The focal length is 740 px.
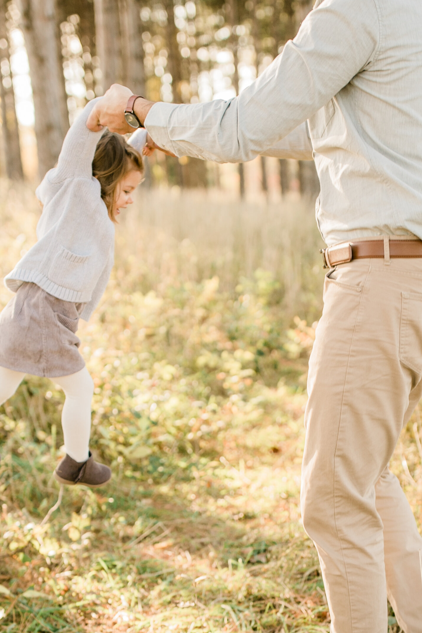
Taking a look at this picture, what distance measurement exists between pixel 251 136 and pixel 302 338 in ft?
11.7

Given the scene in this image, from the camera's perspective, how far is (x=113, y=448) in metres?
4.29

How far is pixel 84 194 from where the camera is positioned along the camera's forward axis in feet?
9.13

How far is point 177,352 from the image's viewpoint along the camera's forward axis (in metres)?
6.17

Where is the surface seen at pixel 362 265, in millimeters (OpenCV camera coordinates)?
(433, -143, 2128)

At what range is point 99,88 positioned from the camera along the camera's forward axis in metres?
12.9

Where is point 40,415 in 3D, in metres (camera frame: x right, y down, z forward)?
(-1.05, 0.61, 4.51)

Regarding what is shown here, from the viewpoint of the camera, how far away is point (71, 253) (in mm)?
2799

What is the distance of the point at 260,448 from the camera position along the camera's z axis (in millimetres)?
4858

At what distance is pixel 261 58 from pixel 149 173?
882 cm

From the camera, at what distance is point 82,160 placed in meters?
2.76

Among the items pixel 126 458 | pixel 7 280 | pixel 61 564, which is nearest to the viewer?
pixel 7 280

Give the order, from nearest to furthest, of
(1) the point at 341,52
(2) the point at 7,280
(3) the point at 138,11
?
1. (1) the point at 341,52
2. (2) the point at 7,280
3. (3) the point at 138,11

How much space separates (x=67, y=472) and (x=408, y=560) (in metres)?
1.41

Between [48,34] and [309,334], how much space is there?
18.6 feet

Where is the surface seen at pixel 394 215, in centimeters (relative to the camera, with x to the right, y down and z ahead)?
(51, -28, 209)

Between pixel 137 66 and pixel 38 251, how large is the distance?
14028 millimetres

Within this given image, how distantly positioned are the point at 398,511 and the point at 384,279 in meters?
0.89

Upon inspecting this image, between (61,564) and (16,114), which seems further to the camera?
(16,114)

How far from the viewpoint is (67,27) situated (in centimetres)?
2542

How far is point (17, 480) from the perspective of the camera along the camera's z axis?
3.93m

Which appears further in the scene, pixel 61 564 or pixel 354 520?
pixel 61 564

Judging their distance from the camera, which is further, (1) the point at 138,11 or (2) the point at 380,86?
(1) the point at 138,11
